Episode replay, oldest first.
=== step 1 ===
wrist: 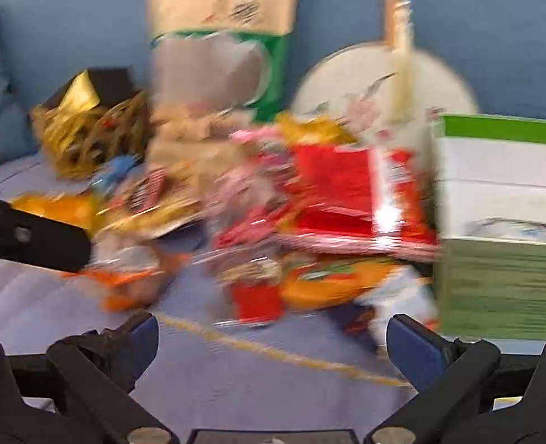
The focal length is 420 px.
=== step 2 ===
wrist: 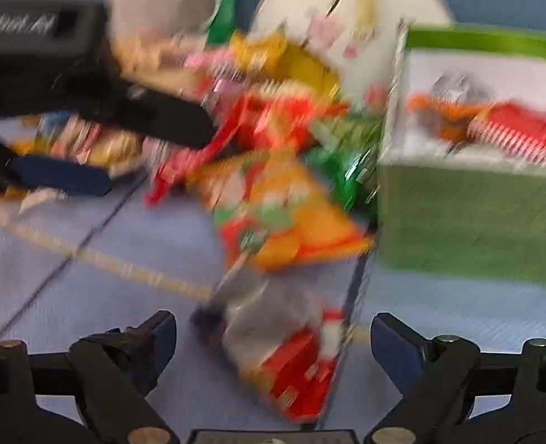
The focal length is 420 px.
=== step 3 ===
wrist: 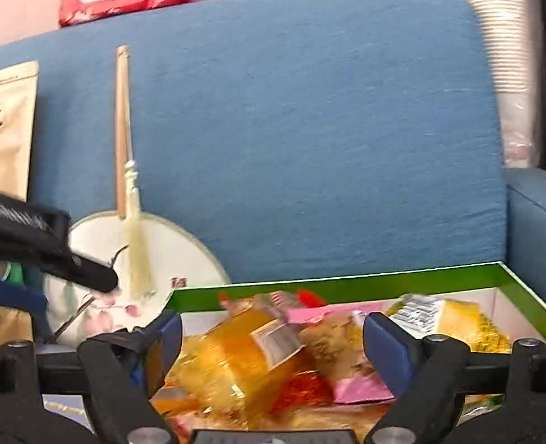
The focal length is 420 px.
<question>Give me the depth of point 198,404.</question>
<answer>The z-distance from the camera to point 198,404 is 0.195 metres.</answer>
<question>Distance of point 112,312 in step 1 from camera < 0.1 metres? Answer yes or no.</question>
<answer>no</answer>
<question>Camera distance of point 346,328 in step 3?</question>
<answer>From where the picture was taken, point 346,328 in step 3 is about 0.219 metres away.</answer>
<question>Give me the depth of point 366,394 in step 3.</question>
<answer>Seen from the camera, point 366,394 in step 3 lies at a depth of 0.176 metres.</answer>
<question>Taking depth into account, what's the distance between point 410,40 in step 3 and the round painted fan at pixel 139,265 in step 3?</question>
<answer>Taking depth into account, point 410,40 in step 3 and the round painted fan at pixel 139,265 in step 3 are 0.283 metres apart.</answer>
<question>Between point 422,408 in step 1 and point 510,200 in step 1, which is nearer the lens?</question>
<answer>Checking point 510,200 in step 1 against point 422,408 in step 1, the one with less depth is point 422,408 in step 1.</answer>
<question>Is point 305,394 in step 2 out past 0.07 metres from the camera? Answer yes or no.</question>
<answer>yes</answer>
